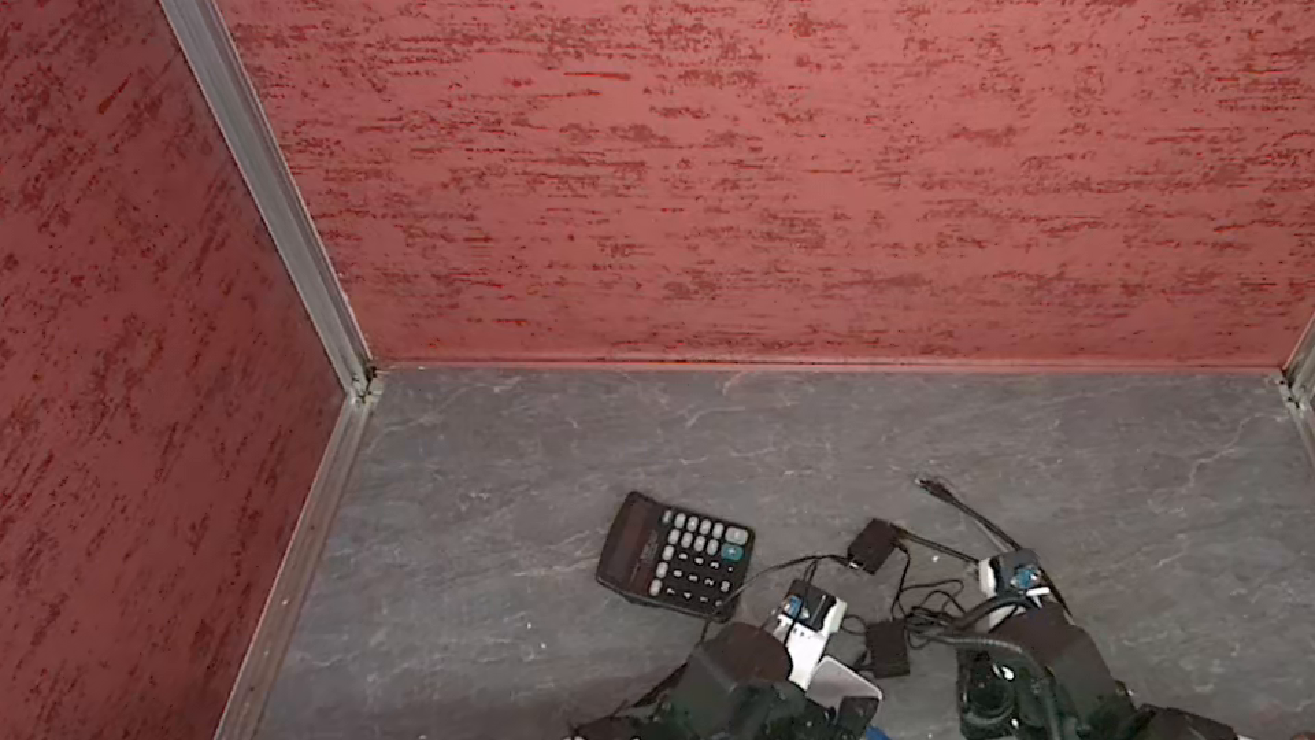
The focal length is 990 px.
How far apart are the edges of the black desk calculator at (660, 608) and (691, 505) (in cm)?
11.7
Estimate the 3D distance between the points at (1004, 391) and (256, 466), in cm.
85.9
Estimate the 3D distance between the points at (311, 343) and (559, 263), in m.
0.318
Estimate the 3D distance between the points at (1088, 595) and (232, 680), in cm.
88.9
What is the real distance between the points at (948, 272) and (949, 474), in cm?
23.6
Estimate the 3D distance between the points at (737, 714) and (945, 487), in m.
0.509
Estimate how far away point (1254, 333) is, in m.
1.237
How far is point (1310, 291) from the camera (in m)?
1.184
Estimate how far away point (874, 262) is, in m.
1.140
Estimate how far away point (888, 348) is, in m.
1.260
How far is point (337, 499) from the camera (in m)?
1.132
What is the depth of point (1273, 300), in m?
1.204
